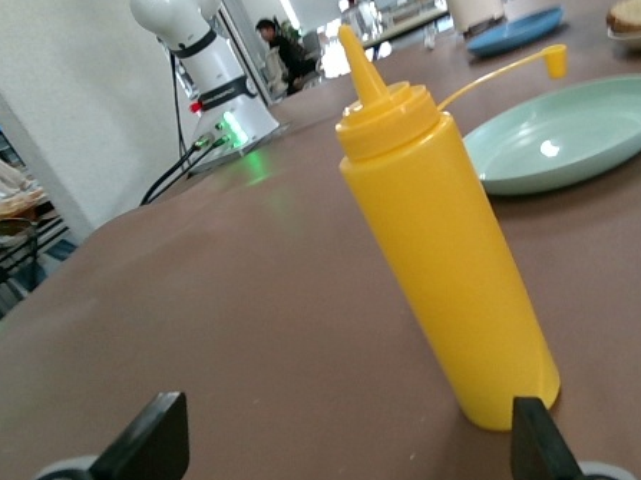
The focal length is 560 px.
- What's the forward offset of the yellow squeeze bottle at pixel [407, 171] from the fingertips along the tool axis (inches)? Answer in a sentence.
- The approach-axis offset between the TCP and the yellow squeeze bottle at pixel [407, 171] is 1.5 inches.
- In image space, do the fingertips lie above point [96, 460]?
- Yes.
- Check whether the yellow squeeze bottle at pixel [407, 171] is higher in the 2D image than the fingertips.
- Yes.
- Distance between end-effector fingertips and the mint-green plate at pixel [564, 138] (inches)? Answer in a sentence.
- From the fingertips, the distance to the mint-green plate at pixel [564, 138] comes to 15.5 inches.
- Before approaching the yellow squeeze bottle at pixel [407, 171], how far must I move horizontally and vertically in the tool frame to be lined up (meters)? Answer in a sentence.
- In gripper coordinates, pointing the fingers straight at the yellow squeeze bottle at pixel [407, 171] calls for a shift of 0.017 meters right and 0.068 meters up.
